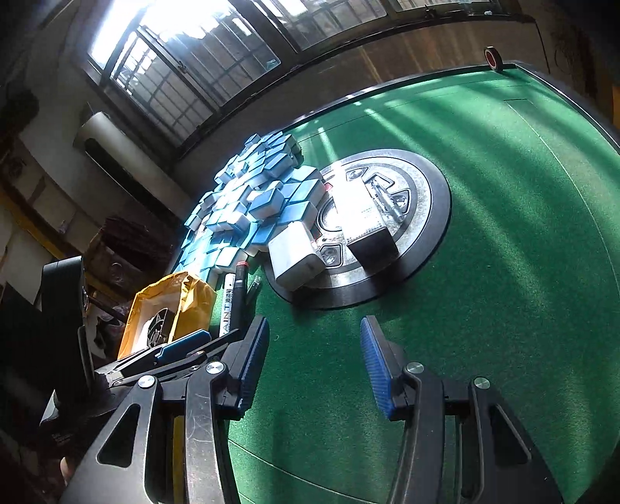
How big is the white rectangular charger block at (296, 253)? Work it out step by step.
Physical size ≈ 4.6 cm
Edges: (273, 267), (315, 243)
Apparent size = √((315 − 273)² + (267 − 243)²) = 48 px
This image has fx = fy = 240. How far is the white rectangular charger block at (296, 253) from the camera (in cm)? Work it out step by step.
Distance from the camera = focal length × physical size ÷ apparent size = 240 × 4.6 ÷ 48 = 23.0 cm
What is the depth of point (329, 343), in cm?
18.2
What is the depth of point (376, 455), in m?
0.112
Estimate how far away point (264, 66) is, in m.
1.118
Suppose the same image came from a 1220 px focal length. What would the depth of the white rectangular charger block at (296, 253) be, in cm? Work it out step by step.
Distance from the camera = focal length × physical size ÷ apparent size = 1220 × 4.6 ÷ 48 = 116.9 cm
